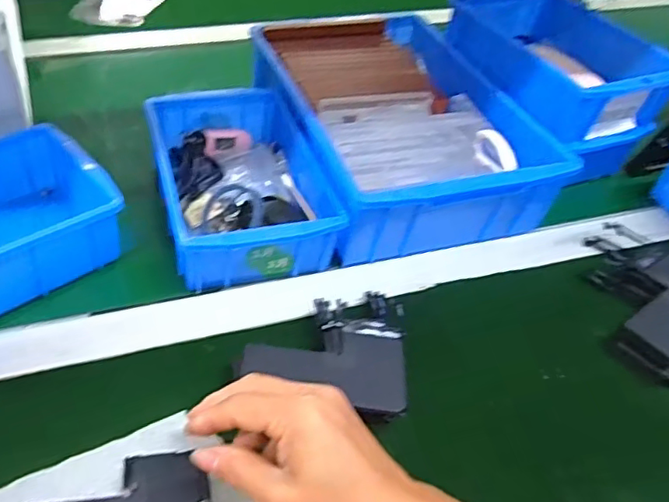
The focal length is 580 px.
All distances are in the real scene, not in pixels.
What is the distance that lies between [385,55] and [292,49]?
0.111 m

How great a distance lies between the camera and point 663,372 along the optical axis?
1.541 feet

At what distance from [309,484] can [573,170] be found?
35.6 cm

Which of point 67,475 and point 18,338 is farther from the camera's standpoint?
point 18,338

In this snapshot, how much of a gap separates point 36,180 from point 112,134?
0.373 ft

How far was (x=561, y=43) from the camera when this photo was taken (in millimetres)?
696

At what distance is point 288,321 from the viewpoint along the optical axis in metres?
0.446

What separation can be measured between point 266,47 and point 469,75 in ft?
0.680

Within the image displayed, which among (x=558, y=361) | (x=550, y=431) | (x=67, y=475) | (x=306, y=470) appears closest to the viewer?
(x=306, y=470)

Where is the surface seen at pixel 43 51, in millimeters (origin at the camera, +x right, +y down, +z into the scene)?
(-367, -253, 694)

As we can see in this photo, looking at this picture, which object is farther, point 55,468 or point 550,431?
point 550,431

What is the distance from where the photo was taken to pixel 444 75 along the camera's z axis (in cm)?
64.7

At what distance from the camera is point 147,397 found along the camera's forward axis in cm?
38.5

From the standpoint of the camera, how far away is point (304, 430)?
0.291 meters

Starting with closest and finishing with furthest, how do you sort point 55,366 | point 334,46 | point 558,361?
1. point 55,366
2. point 558,361
3. point 334,46

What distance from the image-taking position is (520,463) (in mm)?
419

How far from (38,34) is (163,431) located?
23.42 inches

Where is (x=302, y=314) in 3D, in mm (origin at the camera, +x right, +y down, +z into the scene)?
(-27, 49, 454)

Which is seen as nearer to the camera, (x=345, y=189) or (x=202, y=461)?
(x=202, y=461)

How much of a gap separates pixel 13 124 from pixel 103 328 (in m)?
0.254

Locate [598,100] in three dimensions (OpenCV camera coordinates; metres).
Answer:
(0.227, -0.131, 0.555)

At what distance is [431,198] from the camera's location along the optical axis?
466 mm

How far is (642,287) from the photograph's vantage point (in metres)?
0.526
